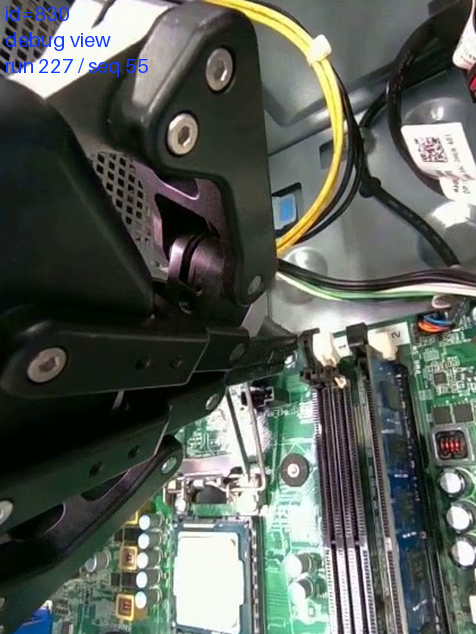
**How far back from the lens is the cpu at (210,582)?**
16.7 cm

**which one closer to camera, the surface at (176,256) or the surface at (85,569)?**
the surface at (176,256)

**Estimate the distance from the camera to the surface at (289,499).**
16.5 cm

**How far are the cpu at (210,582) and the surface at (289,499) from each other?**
4.3 cm

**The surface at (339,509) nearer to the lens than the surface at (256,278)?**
no

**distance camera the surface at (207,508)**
18.3 cm

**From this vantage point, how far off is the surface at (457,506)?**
12.2 cm

